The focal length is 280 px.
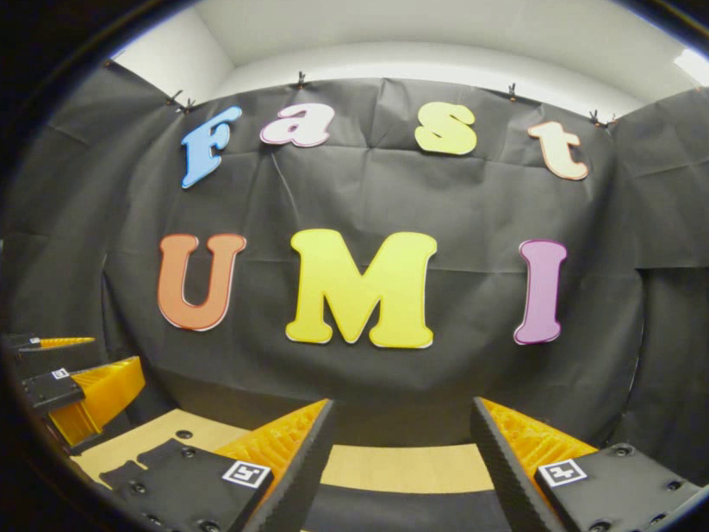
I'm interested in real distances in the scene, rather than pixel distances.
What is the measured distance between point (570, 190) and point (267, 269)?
40.66 inches

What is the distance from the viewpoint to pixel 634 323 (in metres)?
0.573

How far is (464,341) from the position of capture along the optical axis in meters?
0.650

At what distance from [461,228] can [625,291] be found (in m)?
0.675

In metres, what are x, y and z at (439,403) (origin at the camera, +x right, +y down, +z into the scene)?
(0.214, 0.414, 0.625)

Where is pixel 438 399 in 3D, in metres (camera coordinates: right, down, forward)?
(0.212, 0.398, 0.627)

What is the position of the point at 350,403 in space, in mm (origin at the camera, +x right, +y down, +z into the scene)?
(-24, 405, 650)

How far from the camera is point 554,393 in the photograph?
23.16 inches

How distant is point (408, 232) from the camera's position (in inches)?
28.70

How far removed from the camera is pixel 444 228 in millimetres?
725

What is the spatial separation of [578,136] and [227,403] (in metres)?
1.746

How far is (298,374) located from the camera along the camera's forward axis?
67.5 cm

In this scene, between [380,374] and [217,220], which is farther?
[217,220]

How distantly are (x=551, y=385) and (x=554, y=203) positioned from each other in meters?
0.672

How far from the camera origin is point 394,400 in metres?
0.639

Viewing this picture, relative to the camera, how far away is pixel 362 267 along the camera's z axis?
0.722 meters

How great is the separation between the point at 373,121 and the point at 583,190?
804mm

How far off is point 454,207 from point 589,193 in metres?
0.573

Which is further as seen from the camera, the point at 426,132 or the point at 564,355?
the point at 426,132

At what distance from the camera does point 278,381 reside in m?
0.677

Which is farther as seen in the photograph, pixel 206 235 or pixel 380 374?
pixel 206 235
